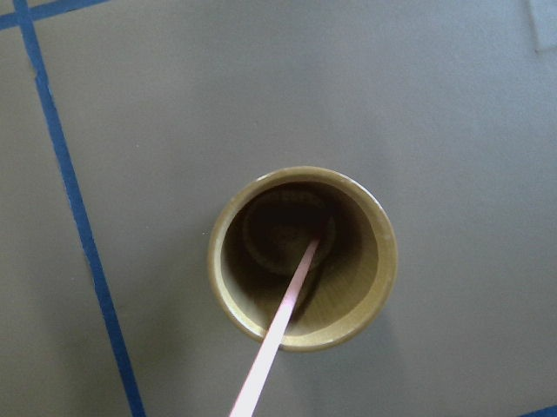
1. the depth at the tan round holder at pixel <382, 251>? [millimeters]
Approx. 183 millimeters
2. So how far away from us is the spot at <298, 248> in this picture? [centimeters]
Approx. 29.9 centimeters
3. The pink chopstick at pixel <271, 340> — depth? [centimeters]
Approx. 17.6 centimeters
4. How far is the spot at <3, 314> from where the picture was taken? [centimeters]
Approx. 30.1 centimeters
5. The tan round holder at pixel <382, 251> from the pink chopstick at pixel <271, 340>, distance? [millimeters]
Approx. 63 millimeters
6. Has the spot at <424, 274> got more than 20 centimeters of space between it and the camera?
Yes
